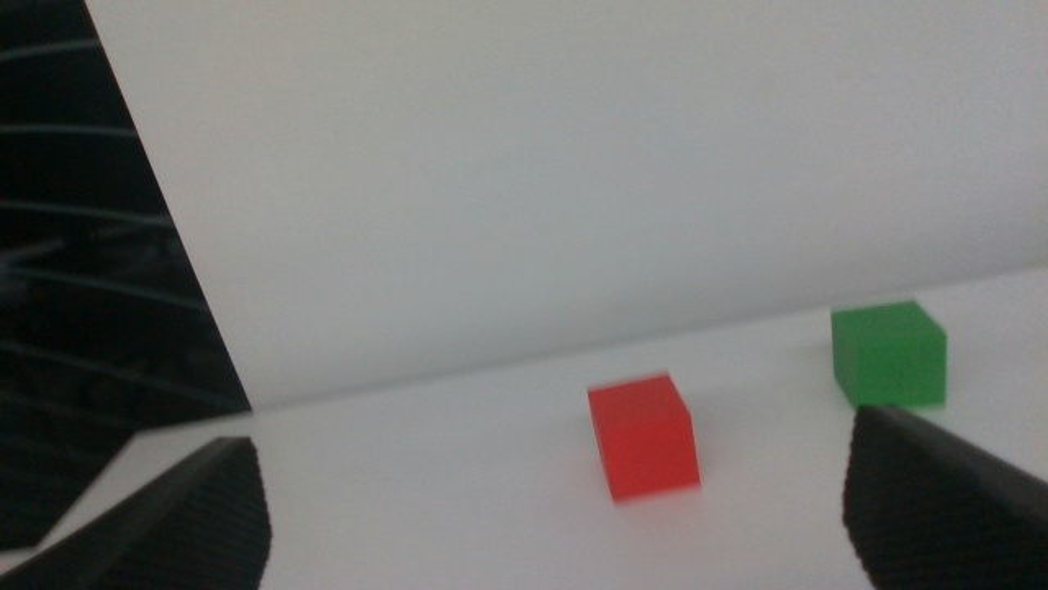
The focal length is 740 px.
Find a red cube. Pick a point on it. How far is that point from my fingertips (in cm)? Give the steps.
Where the fingertips would meet: at (555, 477), depth ≈ 11.9 cm
Red cube: at (639, 410), depth ≈ 40.1 cm
Forward = object depth − fingertip depth = 40.1 − 11.9 = 28.2 cm
Right of the fingertips ≈ 5.4 cm
Down from the fingertips ≈ 3.2 cm
Total distance = √(forward² + right² + down²) = √(28.2² + 5.4² + 3.2²) = 28.9 cm
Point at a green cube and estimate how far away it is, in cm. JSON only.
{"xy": [889, 341], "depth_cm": 42.7}
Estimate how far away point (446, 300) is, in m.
0.62
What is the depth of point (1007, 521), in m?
0.08
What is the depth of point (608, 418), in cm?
39.9
